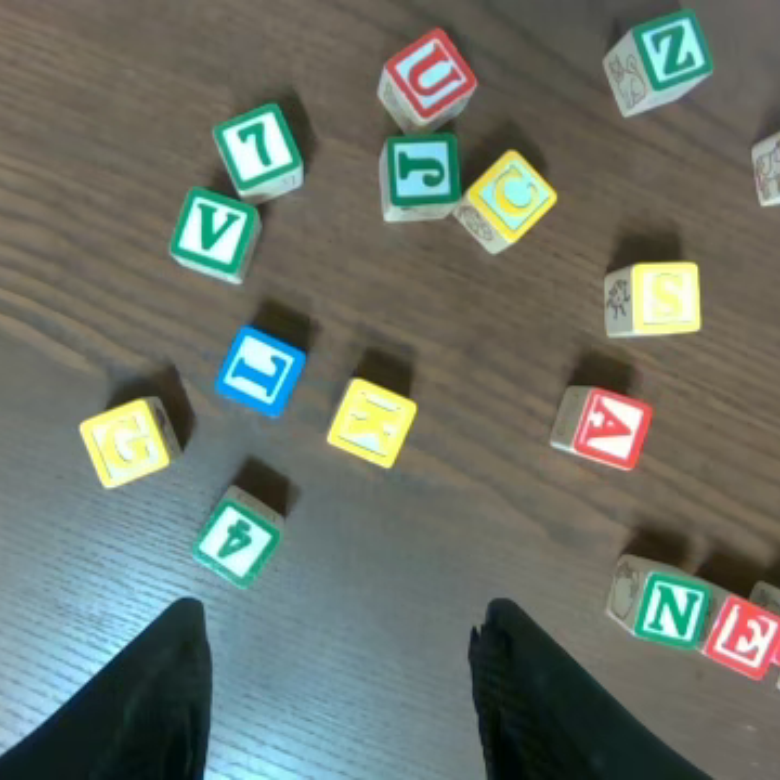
A pointer held at the yellow cube seen at column 378, row 412 should indicate the red-faced cube seen at column 748, row 629. Which way in the image does it aim horizontally, left or right?
=> right
Scanning the image from left to right, is the red-faced cube seen at column 748, row 629 passed before the yellow cube seen at column 378, row 412?
=> no
